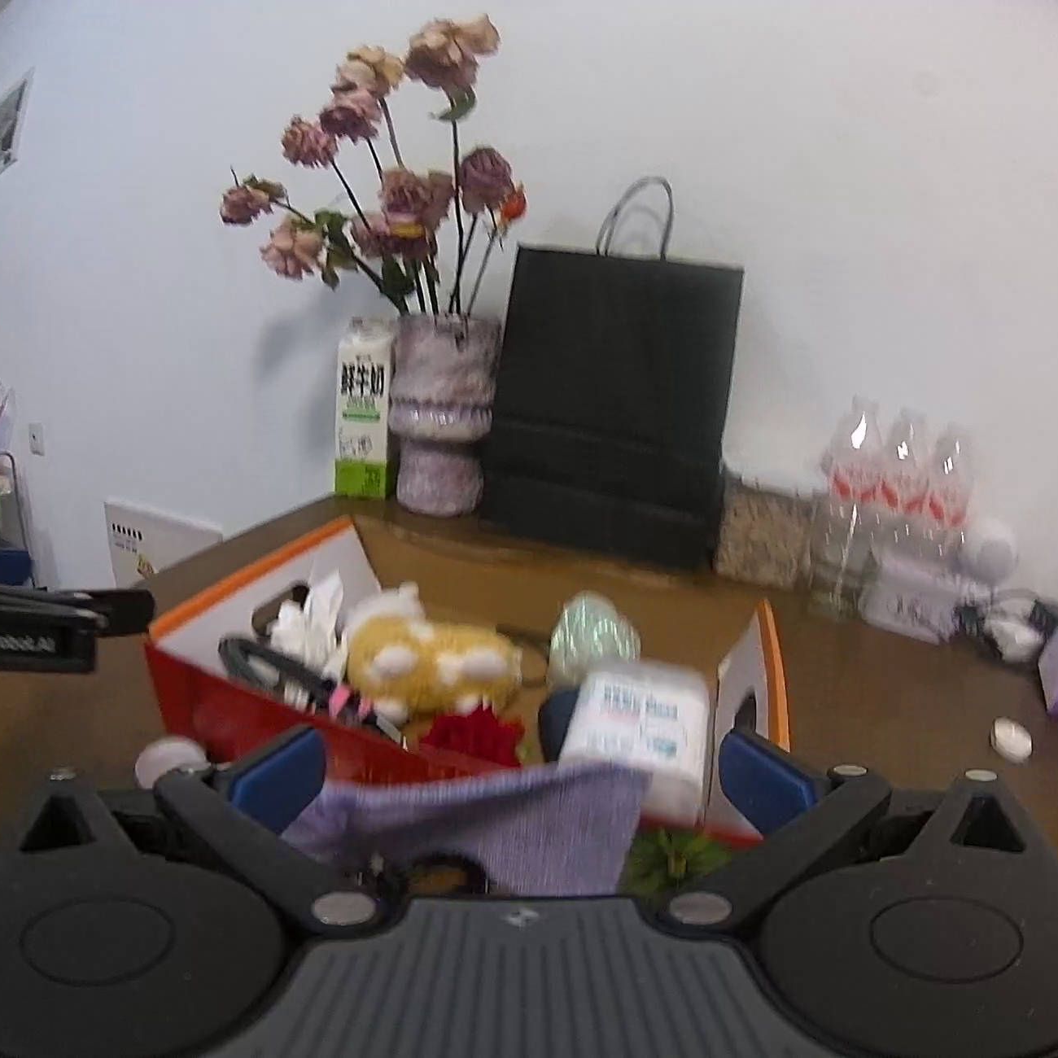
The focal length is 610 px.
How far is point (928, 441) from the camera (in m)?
0.58
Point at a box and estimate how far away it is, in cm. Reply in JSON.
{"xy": [362, 468], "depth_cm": 75.8}
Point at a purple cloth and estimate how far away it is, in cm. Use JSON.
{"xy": [548, 832], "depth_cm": 22.4}
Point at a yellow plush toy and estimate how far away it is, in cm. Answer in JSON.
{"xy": [412, 666], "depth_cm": 33.5}
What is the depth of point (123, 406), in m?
1.03
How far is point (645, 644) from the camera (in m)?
0.44
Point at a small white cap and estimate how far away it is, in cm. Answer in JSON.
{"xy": [1013, 744], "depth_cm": 35.8}
